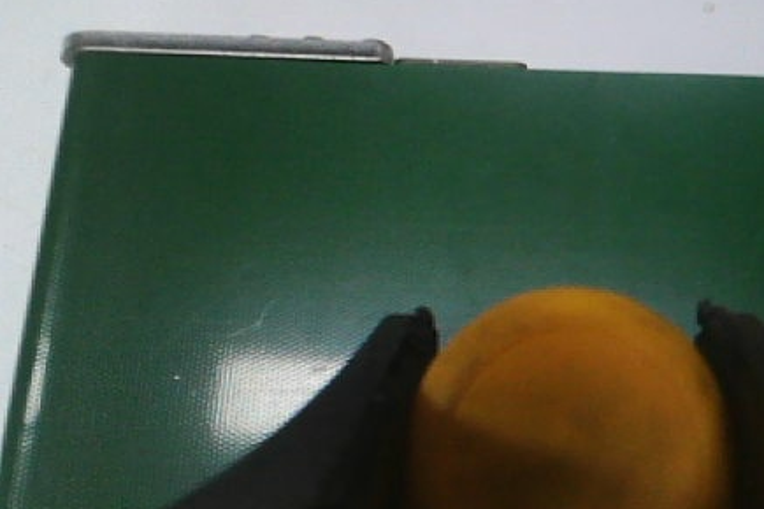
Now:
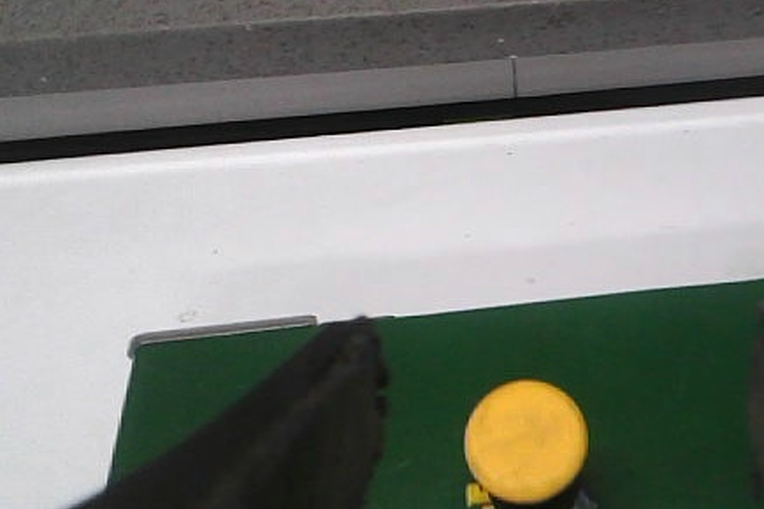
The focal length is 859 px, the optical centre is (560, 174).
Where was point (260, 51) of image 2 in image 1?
out of view
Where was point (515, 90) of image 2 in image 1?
out of view
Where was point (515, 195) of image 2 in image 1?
out of view
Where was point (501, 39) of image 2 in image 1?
out of view
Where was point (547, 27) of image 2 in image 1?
out of view
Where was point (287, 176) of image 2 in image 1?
out of view
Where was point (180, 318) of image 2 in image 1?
out of view
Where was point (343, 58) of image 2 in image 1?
out of view
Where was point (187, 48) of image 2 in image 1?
out of view
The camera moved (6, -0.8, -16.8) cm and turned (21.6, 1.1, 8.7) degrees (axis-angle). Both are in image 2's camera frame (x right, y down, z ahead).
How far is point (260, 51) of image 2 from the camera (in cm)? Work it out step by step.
In image 1: out of view, so can't triangulate
Depth by eye ~ 47.8 cm
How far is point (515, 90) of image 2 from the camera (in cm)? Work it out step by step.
In image 1: out of view, so can't triangulate
Depth by eye ~ 52.9 cm
